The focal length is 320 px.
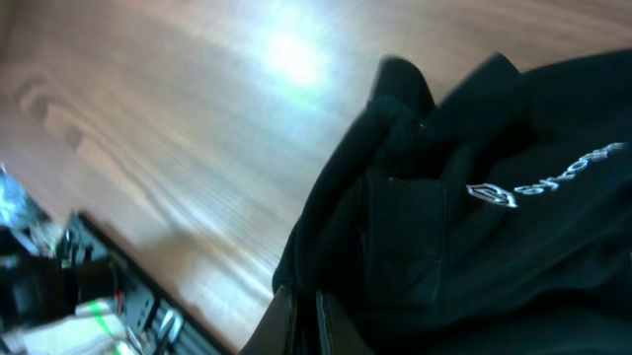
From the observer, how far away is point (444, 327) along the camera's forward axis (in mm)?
283

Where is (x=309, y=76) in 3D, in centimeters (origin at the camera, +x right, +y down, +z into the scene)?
(-0.4, -12.0, 38.3)

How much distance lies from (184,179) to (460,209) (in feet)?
1.195

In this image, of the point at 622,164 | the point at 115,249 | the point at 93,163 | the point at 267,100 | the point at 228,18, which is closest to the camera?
the point at 622,164

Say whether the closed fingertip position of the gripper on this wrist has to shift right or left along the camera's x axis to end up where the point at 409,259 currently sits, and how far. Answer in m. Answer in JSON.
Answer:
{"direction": "right", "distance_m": 0.084}

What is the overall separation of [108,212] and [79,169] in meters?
0.109

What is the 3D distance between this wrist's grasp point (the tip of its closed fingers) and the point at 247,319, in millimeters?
363

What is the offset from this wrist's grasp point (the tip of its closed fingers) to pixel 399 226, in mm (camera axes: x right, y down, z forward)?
(76, 9, 185)

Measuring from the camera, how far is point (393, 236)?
0.278m

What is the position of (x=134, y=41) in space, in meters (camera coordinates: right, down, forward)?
(-0.286, -0.217, 0.510)

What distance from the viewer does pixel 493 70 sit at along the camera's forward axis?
0.301 m

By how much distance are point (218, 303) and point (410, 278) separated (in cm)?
27.6

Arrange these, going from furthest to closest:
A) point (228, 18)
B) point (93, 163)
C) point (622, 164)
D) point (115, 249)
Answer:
point (93, 163), point (115, 249), point (228, 18), point (622, 164)

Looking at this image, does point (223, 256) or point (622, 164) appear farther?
point (223, 256)

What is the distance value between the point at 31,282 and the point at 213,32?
37.9 cm

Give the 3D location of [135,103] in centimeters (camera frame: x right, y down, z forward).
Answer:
(-28.2, -11.7, 50.7)

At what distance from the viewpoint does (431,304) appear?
0.913ft

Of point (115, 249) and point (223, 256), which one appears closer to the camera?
point (223, 256)

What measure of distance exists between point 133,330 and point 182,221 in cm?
17.4

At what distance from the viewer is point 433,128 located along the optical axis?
30.9 centimetres

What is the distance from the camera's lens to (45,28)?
2.019 ft

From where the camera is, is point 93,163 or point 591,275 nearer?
point 591,275

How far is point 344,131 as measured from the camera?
36.4cm

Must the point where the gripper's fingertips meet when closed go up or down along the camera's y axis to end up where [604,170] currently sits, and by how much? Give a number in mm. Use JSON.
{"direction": "up", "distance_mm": 40}

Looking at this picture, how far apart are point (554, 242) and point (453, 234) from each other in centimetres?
8.0

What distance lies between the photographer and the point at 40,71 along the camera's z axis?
619 millimetres

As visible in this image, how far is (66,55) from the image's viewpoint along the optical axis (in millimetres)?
586
